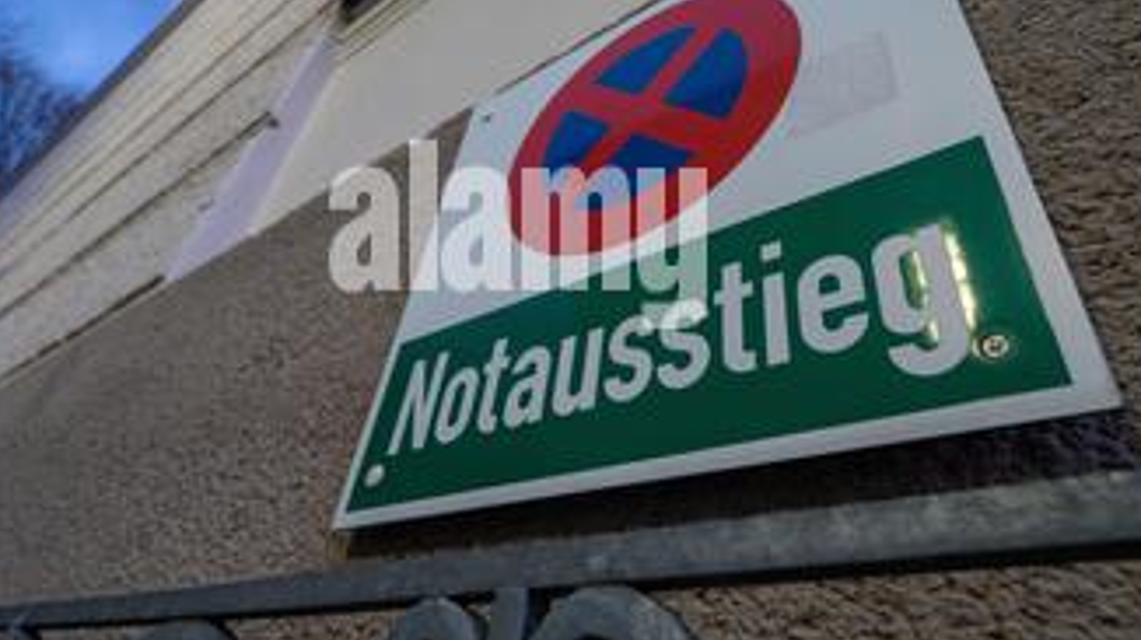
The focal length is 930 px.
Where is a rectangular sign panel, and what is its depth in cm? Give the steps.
Position in the image: (736, 243)
Endpoints: (337, 515), (995, 110)
Apparent size = √((995 − 337)² + (515 − 110)²) = 773 px
True size ≈ 50.0 cm
Distance = focal length × true size / apparent size = 930 × 50.0 / 773 = 60.2 cm
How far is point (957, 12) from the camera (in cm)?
59.0
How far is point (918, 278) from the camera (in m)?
0.493
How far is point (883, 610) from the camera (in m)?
0.454
